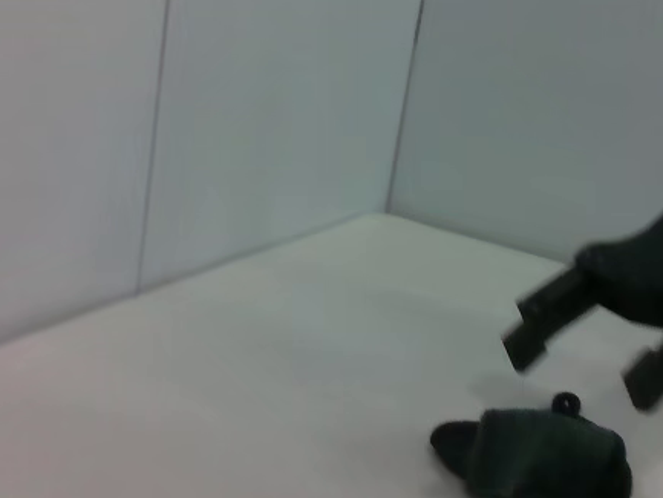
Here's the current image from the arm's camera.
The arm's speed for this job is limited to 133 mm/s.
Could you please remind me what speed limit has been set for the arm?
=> The arm's speed limit is set to 133 mm/s.
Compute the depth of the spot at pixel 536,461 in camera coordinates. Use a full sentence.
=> Seen from the camera, the spot at pixel 536,461 lies at a depth of 0.457 metres.
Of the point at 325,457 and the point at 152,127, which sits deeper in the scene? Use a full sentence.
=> Out of the point at 325,457 and the point at 152,127, the one further from the camera is the point at 152,127.
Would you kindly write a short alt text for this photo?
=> A slightly blurry view of a black gripper near a small dark item on a pale surface, with plain light grey panels behind.
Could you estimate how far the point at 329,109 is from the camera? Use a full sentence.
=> From the lens, the point at 329,109 is about 0.828 metres away.
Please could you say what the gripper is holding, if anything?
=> Nothing, as far as I can see.
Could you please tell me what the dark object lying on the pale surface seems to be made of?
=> At least its middle part looks like soft, dark fabric, though the blur makes it hard to be certain.
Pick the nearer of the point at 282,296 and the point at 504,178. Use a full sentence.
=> From the camera's viewpoint, the closer of the point at 282,296 and the point at 504,178 is the point at 282,296.
